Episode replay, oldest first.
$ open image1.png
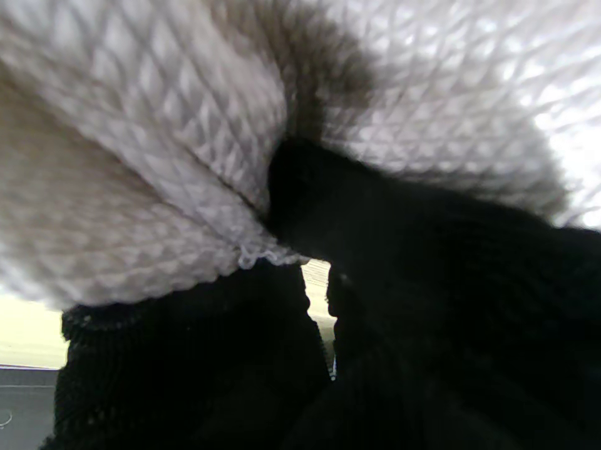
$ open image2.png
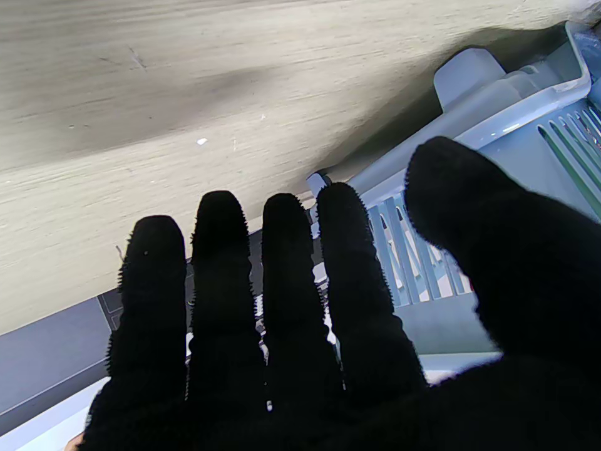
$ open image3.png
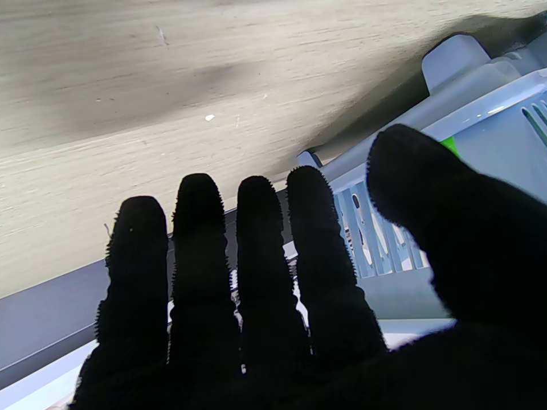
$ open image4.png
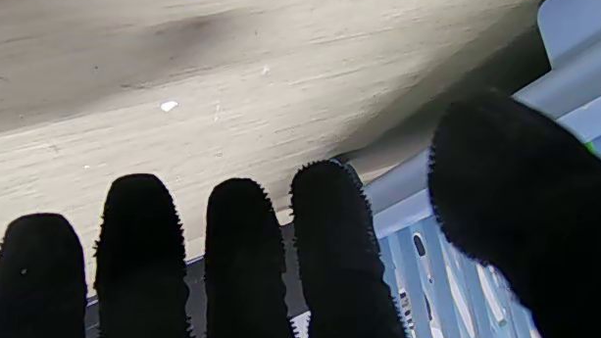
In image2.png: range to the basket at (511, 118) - 8.3 inches
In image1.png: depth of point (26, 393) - 17.2 inches
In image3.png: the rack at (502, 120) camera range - 8.7 inches
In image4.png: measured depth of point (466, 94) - 14.7 inches
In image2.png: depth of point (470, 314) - 8.9 inches
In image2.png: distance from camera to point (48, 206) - 6.9 inches
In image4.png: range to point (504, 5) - 10.0 inches
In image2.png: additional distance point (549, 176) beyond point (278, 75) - 2.3 inches
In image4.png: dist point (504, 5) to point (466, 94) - 4.9 inches
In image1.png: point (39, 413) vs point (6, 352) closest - point (6, 352)
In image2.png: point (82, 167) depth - 6.2 inches
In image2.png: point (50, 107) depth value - 4.5 inches
